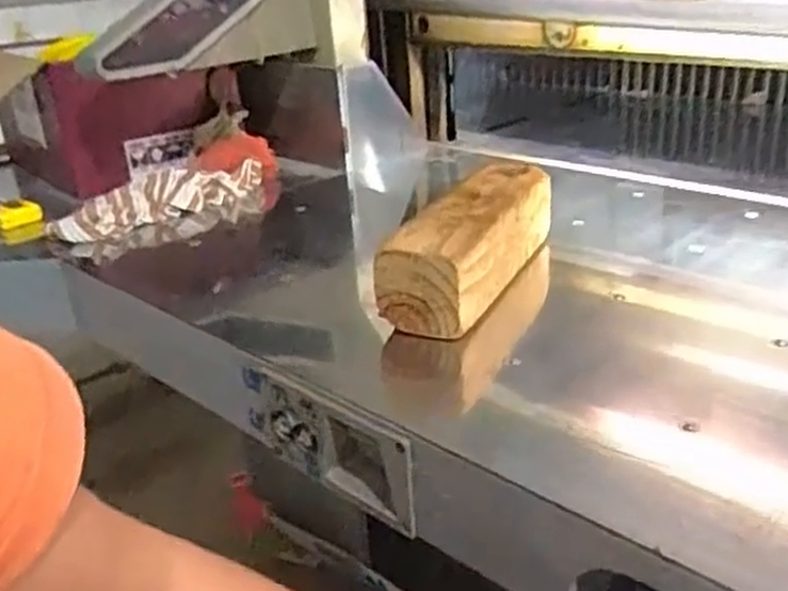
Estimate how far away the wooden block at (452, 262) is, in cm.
82.6
